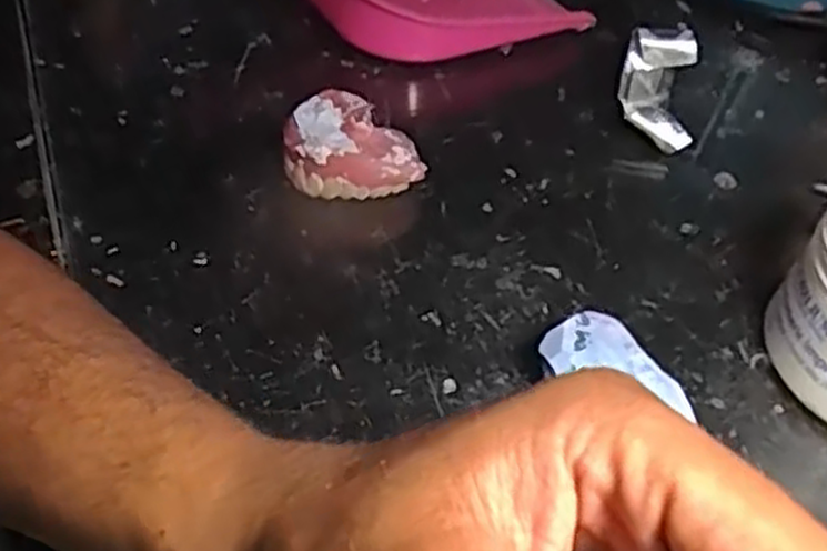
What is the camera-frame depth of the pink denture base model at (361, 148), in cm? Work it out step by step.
Edge pixels: (284, 165), (427, 166)
Actual size parallel to the image plane ~ 6.5 cm
Size in the image = sqrt((427 - 284)**2 + (166 - 165)**2) = 143 px
Focal length ~ 880 px
Distance = focal length * actual size / size in the image = 880 * 6.5 / 143 = 40.0 cm
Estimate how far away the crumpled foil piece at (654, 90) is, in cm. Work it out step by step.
Edge pixels: (678, 26), (668, 154)
Actual size parallel to the image plane ~ 6.2 cm
Size in the image = sqrt((678 - 668)**2 + (154 - 26)**2) = 128 px
Distance = focal length * actual size / size in the image = 880 * 6.2 / 128 = 42.6 cm
